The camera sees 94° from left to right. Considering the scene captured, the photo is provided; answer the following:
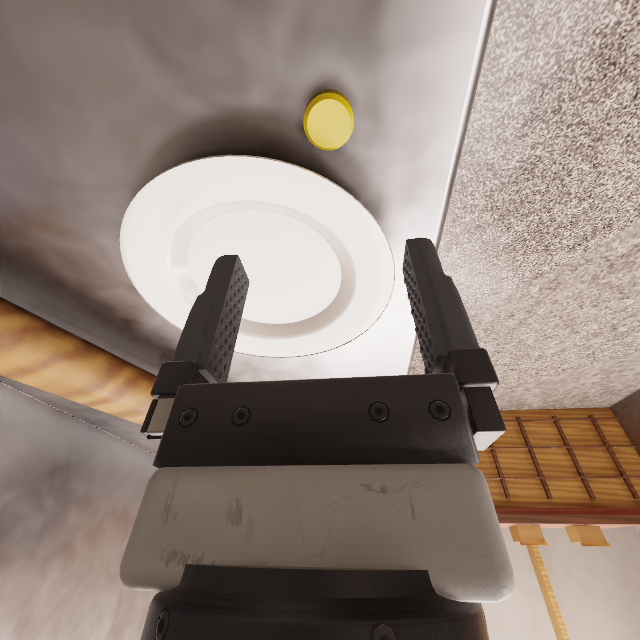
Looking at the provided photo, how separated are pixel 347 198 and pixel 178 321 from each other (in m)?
0.260

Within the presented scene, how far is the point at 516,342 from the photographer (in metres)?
2.051

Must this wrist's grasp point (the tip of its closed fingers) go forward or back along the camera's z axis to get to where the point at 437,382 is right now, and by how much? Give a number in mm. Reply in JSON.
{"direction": "back", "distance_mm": 60}

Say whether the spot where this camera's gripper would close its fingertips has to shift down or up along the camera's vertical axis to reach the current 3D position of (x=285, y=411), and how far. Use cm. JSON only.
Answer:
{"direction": "down", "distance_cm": 4.6}

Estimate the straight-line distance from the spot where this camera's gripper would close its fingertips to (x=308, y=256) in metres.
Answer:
0.187

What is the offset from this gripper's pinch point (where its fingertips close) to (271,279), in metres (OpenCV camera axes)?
(-0.056, -0.021, 0.209)

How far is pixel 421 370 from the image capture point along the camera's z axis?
7.819ft

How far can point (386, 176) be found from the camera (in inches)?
9.75

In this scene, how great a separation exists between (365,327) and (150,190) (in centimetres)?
26.2

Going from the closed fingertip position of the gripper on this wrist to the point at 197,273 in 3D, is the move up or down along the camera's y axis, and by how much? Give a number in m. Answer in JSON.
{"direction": "up", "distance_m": 0.027}

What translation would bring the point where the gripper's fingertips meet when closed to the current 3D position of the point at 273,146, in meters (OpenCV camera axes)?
(-0.037, -0.110, 0.103)

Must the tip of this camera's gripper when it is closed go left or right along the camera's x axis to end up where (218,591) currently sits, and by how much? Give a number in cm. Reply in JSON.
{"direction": "left", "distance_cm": 1.6}

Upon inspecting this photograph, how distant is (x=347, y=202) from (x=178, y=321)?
258mm

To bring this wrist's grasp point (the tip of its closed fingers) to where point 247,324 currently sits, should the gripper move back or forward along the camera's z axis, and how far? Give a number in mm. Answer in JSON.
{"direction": "forward", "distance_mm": 268}

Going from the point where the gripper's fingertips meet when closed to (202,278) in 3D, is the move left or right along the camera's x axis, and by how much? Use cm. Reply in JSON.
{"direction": "left", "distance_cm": 13.5}

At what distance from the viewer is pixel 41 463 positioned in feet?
2.056

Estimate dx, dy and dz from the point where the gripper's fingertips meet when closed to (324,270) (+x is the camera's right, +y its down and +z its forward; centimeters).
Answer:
(0.4, -2.9, 19.7)

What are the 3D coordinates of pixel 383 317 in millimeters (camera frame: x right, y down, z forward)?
(85, -3, 395)

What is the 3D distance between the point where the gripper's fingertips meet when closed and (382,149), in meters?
0.157

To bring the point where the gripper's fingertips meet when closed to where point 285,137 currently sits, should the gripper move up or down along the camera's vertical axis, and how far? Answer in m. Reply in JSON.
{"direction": "up", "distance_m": 0.114}
